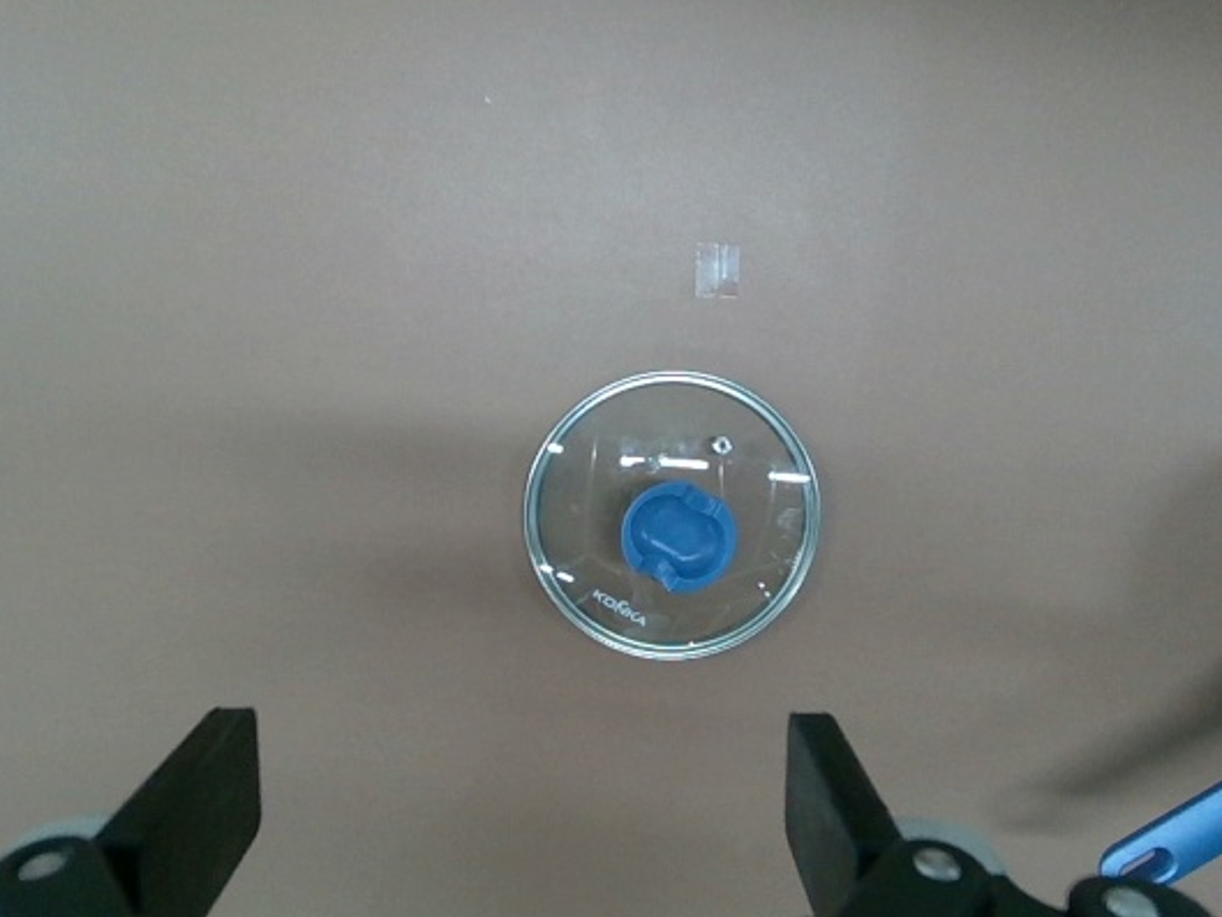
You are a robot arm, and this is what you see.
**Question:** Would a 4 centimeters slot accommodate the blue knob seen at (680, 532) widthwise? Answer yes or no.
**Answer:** No

